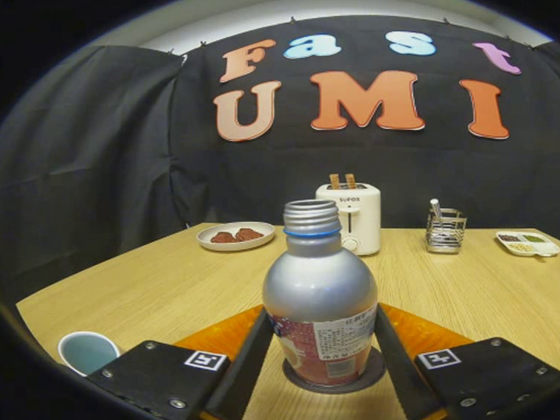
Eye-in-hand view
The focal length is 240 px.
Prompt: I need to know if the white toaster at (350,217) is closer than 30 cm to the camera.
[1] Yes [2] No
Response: [2] No

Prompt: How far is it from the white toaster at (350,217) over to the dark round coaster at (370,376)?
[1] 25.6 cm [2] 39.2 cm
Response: [2] 39.2 cm

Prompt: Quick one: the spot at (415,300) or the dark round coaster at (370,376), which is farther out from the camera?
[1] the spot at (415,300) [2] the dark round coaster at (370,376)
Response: [1] the spot at (415,300)

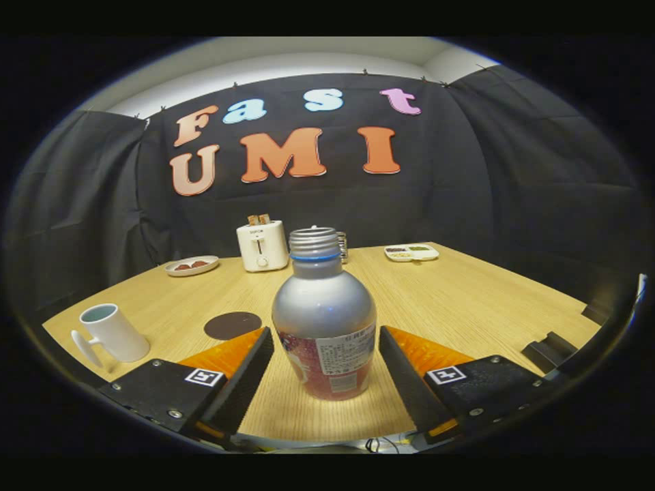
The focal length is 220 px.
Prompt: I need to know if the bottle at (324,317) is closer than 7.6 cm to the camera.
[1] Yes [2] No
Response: [2] No

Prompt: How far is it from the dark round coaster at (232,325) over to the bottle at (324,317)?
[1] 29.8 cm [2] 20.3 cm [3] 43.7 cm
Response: [1] 29.8 cm

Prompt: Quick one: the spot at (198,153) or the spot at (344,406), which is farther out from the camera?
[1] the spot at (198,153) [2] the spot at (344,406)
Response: [1] the spot at (198,153)

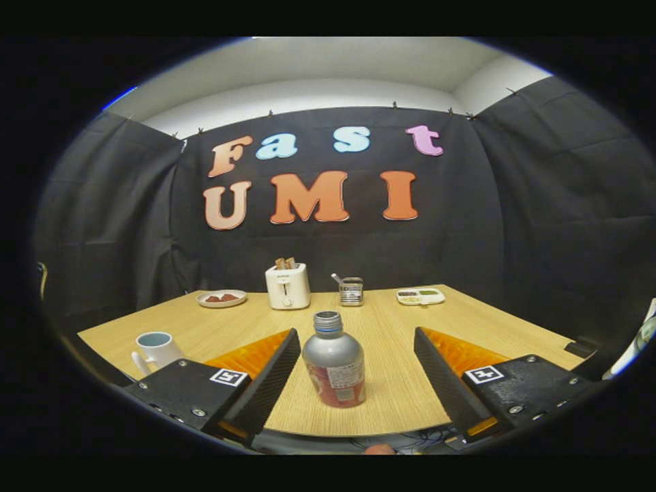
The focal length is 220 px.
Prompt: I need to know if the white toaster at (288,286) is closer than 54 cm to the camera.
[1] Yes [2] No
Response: [2] No

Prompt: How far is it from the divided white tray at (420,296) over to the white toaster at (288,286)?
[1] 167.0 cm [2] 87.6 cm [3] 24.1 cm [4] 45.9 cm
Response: [4] 45.9 cm

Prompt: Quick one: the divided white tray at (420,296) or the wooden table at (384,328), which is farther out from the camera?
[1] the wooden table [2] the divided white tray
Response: [2] the divided white tray

